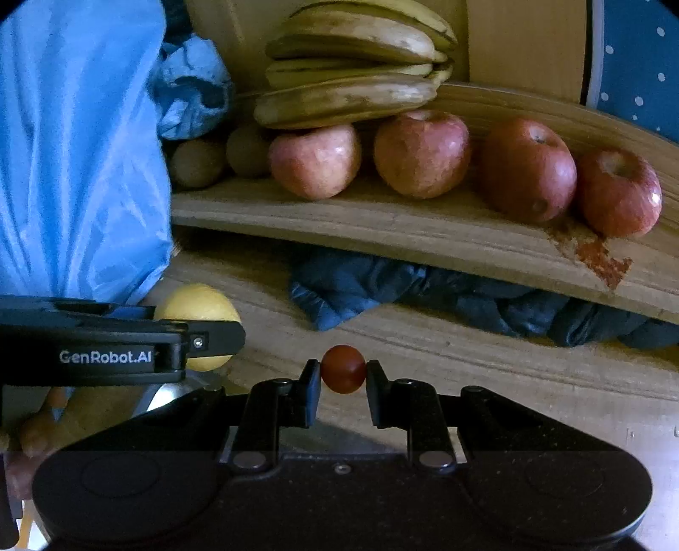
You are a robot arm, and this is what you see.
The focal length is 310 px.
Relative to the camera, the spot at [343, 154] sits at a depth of 7.8 inches.
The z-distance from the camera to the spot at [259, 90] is 9.9 inches.
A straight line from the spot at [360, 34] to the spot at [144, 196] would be 8.9 inches long.
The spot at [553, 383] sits 7.1 inches from the camera.
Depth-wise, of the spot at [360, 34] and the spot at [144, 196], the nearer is the spot at [360, 34].
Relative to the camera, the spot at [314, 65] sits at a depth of 6.9 inches.
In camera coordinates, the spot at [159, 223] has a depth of 10.4 inches.
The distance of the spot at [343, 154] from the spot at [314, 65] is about 2.8 inches.
